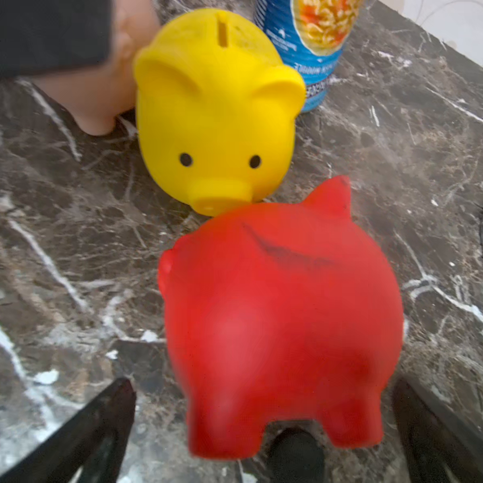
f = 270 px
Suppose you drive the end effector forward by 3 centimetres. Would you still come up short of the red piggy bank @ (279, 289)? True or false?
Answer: False.
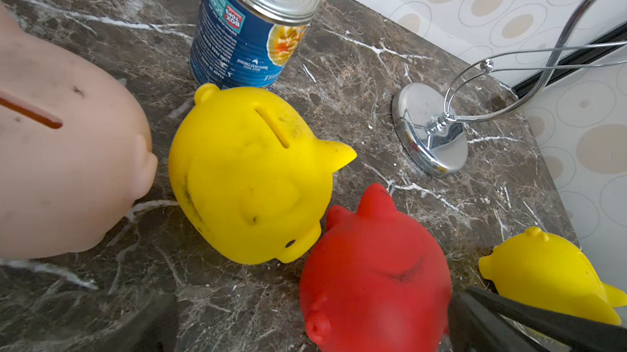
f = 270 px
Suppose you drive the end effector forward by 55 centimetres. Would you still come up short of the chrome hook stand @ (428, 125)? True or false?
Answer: False.
